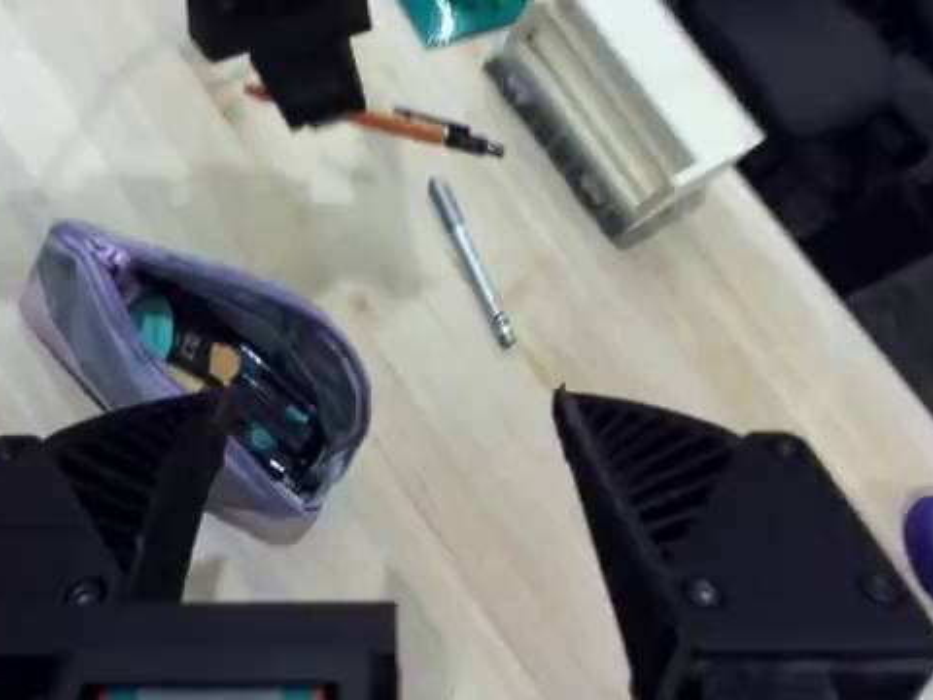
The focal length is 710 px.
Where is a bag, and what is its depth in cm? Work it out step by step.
Location: (294, 370)
Edge pixels: (26, 290), (352, 453)
Span in the image = sqrt((352 - 26)^2 + (453 - 290)^2) = 364 px
True span: about 22.5 cm
Depth = focal length * true span / span in the image = 710 * 22.5 / 364 = 43.9 cm
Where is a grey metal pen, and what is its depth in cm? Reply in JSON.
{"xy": [442, 195], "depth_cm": 54.8}
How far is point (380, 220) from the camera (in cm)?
53.2
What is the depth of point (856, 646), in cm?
10.0
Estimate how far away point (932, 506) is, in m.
0.565
